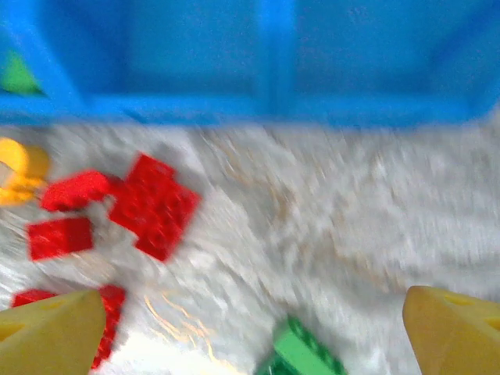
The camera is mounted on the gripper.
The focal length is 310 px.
Bucketing x into two bins where bin 0 is the left half, which does the part of the blue bin at x=337, y=62 fall in, column 0 or column 1?

column 1

Would a gripper starting at the left edge of the image have less or more risk of hitting the blue bin at x=337, y=62 than one at the right edge?

less

